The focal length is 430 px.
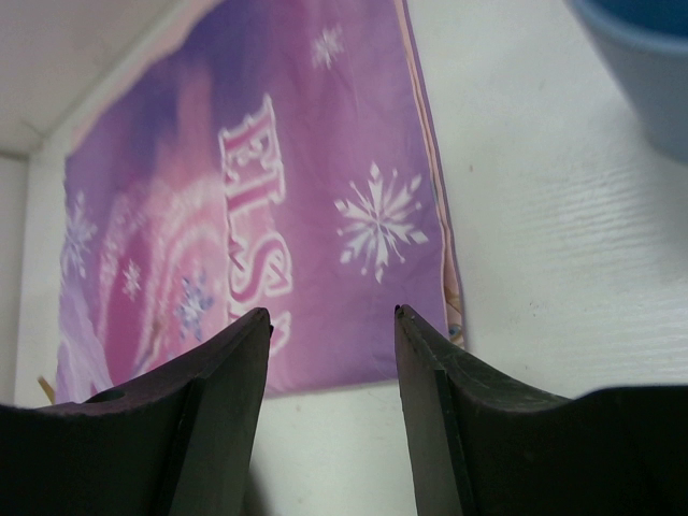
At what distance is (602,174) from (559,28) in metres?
0.08

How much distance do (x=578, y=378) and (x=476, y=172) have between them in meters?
0.12

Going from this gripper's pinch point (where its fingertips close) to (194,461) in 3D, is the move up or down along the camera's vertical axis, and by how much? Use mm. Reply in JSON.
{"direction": "down", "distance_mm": 17}

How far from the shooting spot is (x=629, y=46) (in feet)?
0.32

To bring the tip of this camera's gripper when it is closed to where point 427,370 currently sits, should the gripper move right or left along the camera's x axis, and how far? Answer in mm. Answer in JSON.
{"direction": "right", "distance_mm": 22}

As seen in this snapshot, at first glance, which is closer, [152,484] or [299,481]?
[152,484]

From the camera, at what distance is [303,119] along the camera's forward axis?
1.067 feet

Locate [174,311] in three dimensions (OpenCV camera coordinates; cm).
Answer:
(-16.3, 4.8, 40.3)

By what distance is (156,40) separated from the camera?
504mm

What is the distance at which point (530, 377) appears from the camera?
20.9 centimetres

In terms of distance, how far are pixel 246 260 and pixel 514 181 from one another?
0.21 metres

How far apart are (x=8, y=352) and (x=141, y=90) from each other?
1.741 ft

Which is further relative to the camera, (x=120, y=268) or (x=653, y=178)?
(x=120, y=268)

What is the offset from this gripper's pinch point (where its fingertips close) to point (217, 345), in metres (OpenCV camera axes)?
(-0.027, 0.002, -0.043)

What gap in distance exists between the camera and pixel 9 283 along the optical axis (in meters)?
0.73

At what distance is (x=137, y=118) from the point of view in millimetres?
501

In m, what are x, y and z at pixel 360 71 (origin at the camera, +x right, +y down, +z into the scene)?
(0.010, -0.133, 0.297)

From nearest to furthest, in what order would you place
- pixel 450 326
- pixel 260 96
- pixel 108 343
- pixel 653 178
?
pixel 653 178, pixel 450 326, pixel 260 96, pixel 108 343

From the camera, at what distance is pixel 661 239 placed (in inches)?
7.19

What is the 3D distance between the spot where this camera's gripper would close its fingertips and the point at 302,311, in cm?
15.2

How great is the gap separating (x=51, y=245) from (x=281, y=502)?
581 millimetres

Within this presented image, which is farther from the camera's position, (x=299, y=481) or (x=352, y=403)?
(x=299, y=481)

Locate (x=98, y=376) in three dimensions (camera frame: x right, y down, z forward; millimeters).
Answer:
(-283, 132, 481)

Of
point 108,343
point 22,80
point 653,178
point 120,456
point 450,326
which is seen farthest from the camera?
point 22,80

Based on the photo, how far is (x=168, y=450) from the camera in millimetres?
65

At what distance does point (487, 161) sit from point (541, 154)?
0.03 meters

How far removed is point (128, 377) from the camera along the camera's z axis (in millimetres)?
436
